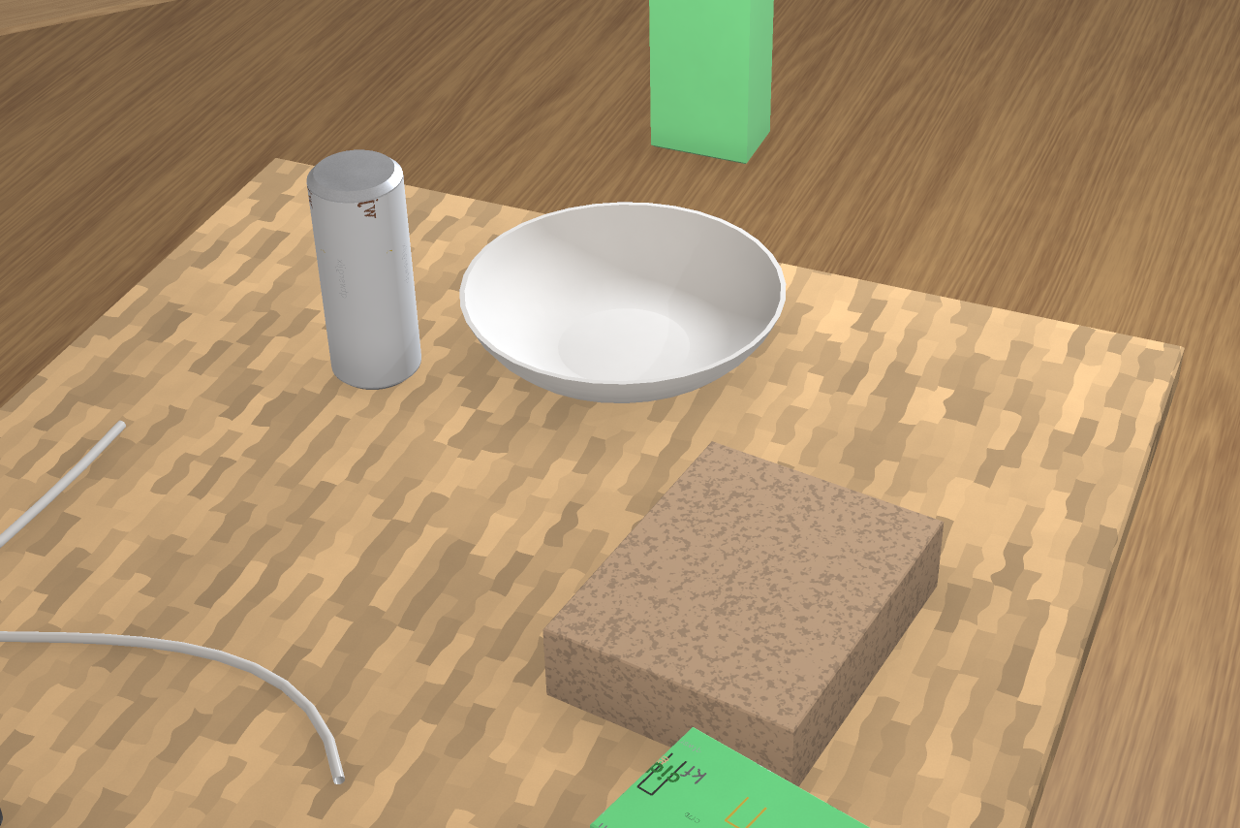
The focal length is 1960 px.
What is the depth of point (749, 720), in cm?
87.4
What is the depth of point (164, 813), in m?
0.889
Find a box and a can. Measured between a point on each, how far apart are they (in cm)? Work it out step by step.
Box: at (745, 611), depth ≈ 92.3 cm
Can: at (365, 268), depth ≈ 108.7 cm
Difference across the image ≈ 26.5 cm
Depth difference = 108.7 − 92.3 = 16.4 cm
Total distance = √(difference across the image² + depth difference²) = √(26.5² + 16.4²) = 31.2 cm
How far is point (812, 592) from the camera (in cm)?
93.2
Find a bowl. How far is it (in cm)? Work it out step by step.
Pixel: (623, 300)
Edge pixels: (460, 302), (784, 302)
Span in the image = 784 − 460 = 324 px
Actual span ≈ 18.8 cm
Distance from the camera = focal length × actual span ÷ span in the image = 1960 × 18.8 ÷ 324 = 113.7 cm
